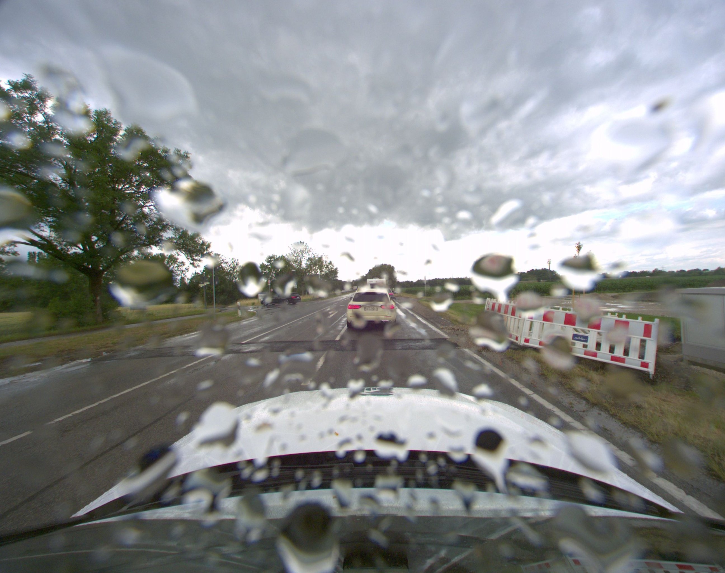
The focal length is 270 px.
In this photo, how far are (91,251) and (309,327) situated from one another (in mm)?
14428

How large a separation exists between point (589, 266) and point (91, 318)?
27.2 meters

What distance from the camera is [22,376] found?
578cm

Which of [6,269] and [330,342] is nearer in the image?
[330,342]

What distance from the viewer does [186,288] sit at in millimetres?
64537

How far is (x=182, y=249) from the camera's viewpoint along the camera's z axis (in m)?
21.4

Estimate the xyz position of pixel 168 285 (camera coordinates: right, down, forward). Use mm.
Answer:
(-42294, 150, 57598)

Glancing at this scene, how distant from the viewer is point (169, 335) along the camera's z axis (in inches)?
432

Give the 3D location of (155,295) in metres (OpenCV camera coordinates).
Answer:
(-45.24, 2.18, 57.86)

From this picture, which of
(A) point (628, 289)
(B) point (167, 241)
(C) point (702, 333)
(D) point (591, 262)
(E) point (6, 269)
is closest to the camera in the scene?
(C) point (702, 333)

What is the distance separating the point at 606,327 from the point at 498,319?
8.19 feet

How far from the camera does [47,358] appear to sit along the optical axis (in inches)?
300

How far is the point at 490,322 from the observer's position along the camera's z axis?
8175 millimetres

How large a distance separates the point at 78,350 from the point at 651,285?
62.2 m

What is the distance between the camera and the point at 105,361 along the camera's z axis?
664 centimetres

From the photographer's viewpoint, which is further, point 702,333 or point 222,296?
point 222,296

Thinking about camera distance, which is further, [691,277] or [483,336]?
[691,277]

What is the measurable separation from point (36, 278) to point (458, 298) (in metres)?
76.1

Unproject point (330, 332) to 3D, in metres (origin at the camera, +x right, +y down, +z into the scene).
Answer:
(-1.30, 1.62, 9.42)

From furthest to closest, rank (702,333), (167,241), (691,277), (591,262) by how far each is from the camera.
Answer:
(691,277) → (167,241) → (591,262) → (702,333)

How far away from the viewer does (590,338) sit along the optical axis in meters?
8.44

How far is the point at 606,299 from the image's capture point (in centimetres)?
2538

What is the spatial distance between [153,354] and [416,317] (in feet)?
33.1
